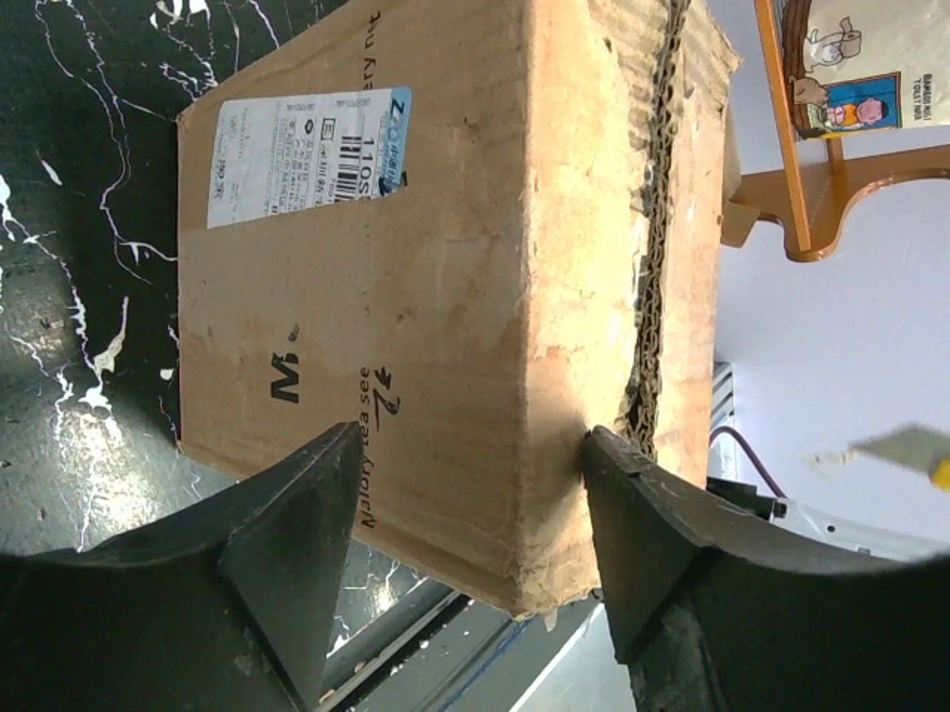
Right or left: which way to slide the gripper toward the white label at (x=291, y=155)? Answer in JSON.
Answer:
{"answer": "left"}
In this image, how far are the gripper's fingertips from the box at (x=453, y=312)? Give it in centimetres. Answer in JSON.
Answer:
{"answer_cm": 3.3}
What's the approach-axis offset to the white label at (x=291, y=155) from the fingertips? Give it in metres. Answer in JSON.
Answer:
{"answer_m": 0.090}
